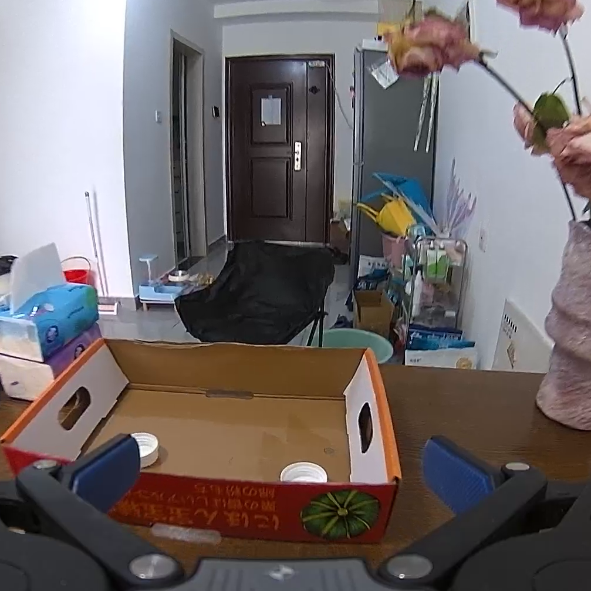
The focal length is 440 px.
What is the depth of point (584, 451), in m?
0.40
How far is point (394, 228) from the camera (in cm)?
253.2
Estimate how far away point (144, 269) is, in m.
2.97
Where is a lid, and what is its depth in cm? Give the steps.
Position in the image: (312, 469)
Edge pixels: (281, 472), (326, 472)
Size in pixels = 326 − 281 = 45 px
Physical size ≈ 4.0 cm
Distance from the camera = focal length × physical size ÷ size in pixels = 440 × 4.0 ÷ 45 = 39.1 cm
